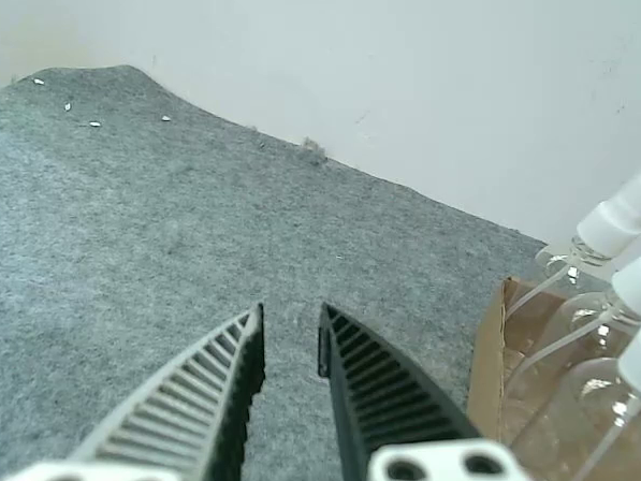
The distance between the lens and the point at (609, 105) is 40.3 centimetres.
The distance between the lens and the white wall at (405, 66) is 42.3 centimetres.
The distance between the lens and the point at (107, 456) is 7.9 centimetres.
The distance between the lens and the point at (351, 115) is 45.3 centimetres.
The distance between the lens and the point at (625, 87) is 39.1 centimetres.
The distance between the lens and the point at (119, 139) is 35.9 centimetres.
